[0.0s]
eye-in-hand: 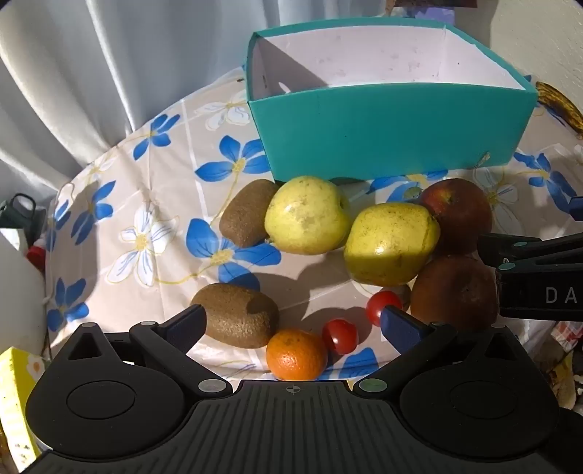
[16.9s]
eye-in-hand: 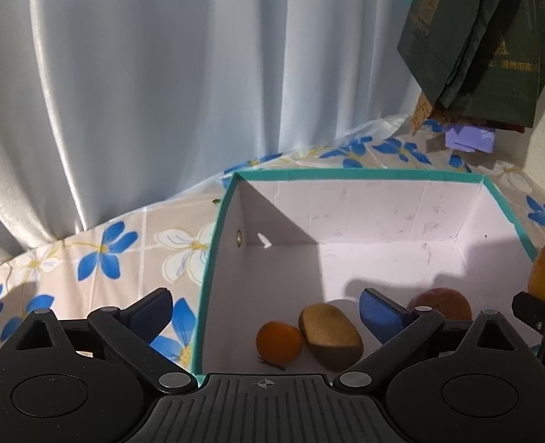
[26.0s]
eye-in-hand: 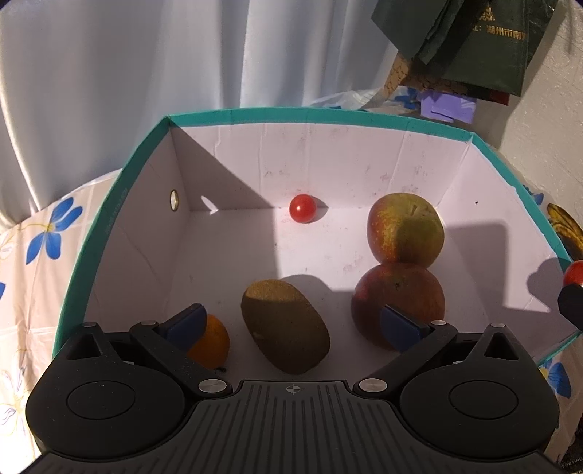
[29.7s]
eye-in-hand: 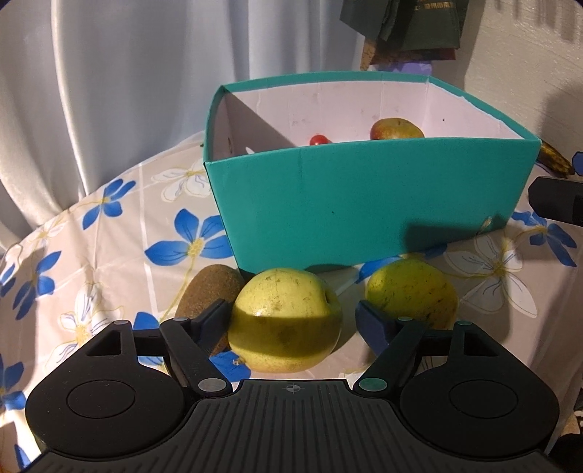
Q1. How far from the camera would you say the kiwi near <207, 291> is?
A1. About 0.169 metres

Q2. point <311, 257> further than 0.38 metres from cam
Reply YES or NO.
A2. NO

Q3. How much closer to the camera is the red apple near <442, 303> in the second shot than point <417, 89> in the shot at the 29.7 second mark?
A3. 0.068 metres

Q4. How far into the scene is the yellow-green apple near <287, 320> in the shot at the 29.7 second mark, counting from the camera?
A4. About 0.130 metres

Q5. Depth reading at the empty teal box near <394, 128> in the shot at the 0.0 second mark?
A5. About 0.204 metres

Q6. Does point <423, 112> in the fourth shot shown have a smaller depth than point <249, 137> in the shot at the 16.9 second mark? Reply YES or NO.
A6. YES

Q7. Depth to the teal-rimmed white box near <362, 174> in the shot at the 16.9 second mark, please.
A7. About 0.304 metres

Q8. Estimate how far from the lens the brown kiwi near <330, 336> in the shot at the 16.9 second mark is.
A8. About 0.248 metres

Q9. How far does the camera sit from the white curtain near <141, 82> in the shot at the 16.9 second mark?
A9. About 0.337 metres

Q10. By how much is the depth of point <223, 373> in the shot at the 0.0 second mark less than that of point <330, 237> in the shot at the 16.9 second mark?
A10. 0.170 metres

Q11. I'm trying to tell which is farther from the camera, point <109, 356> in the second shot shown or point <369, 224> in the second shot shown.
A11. Point <369, 224> in the second shot shown

